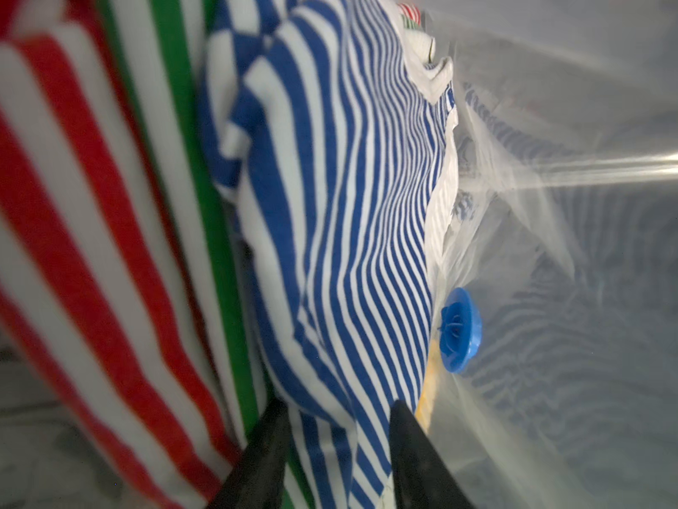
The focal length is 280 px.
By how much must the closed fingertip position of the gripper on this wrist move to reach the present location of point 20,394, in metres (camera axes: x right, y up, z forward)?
(-0.063, 0.024, -0.039)

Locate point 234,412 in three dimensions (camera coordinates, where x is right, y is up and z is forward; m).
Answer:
(-0.028, -0.040, 0.077)

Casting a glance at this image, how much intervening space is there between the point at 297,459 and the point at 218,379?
3.9 cm

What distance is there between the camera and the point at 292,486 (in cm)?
9.4

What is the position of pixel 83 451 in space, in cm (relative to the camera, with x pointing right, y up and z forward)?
(-6.0, -4.3, 6.6)

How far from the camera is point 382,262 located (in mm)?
135

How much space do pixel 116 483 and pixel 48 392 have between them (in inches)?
1.21

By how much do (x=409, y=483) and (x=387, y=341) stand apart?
0.060m

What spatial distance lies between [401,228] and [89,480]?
0.140 meters

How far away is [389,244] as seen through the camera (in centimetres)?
14.1

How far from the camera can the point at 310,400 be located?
0.084 metres

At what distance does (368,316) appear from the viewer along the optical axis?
0.121 m

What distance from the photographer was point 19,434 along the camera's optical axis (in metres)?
0.056

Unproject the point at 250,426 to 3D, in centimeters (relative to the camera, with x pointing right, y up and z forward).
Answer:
(-2.5, -4.5, 8.1)

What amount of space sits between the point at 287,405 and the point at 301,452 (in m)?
0.017

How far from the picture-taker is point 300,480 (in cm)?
9.4

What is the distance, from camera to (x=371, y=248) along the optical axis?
0.409 feet

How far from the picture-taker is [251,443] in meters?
0.074

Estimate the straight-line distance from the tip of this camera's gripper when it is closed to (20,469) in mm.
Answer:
75

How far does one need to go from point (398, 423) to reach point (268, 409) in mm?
39
